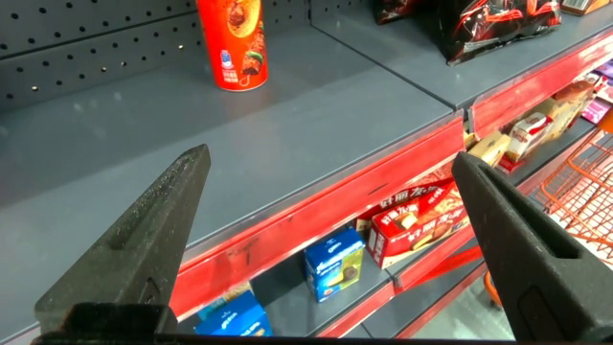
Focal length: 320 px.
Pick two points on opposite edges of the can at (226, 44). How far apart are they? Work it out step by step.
Real span ≈ 5.9 cm
Edge pixels: (207, 47), (263, 41)
Span in the image = √((263 - 207)² + (47 - 41)²) = 56 px
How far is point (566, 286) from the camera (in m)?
0.072
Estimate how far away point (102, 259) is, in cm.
7.6
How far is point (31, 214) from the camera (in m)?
0.251
